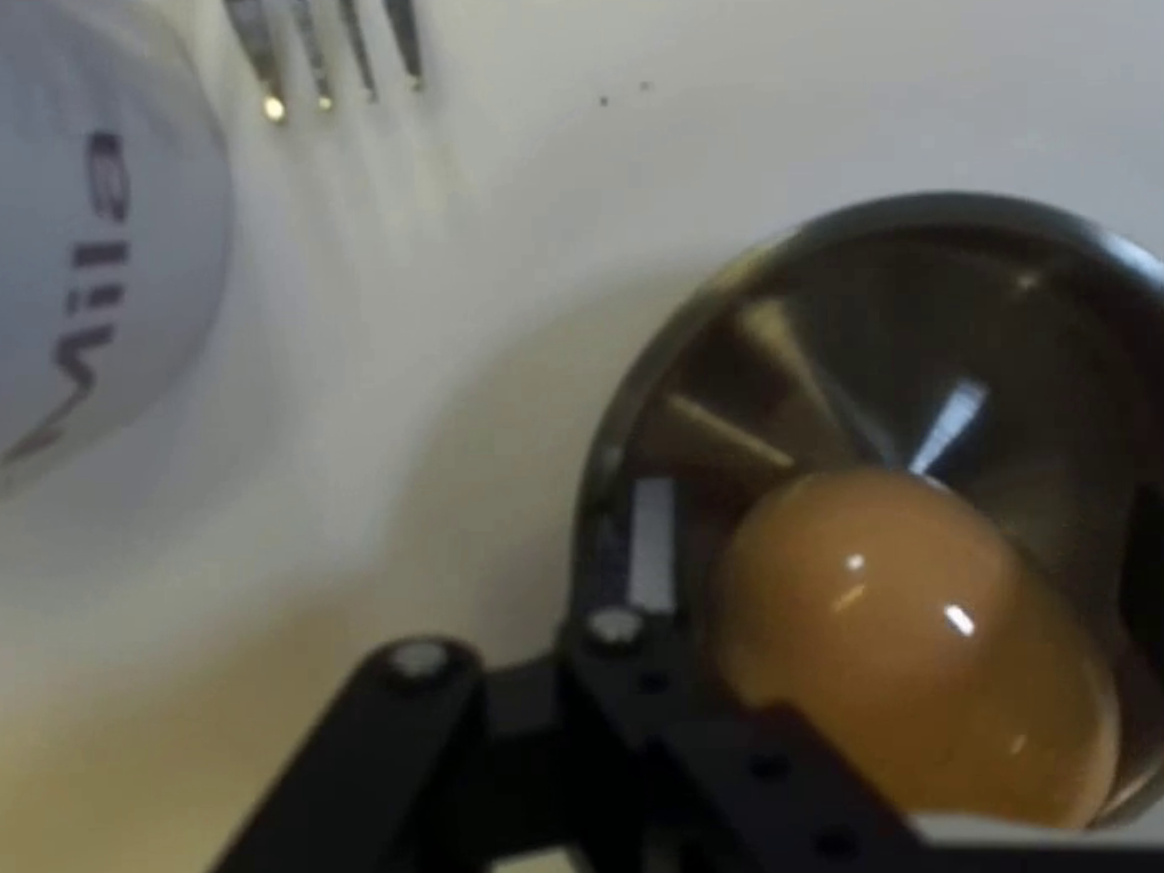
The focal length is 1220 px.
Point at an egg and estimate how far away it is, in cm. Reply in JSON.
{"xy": [916, 632], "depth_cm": 16.2}
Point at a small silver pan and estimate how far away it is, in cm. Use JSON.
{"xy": [1031, 315], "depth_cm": 19.0}
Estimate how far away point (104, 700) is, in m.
0.19
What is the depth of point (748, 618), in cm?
16.9
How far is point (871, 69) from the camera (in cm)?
18.0
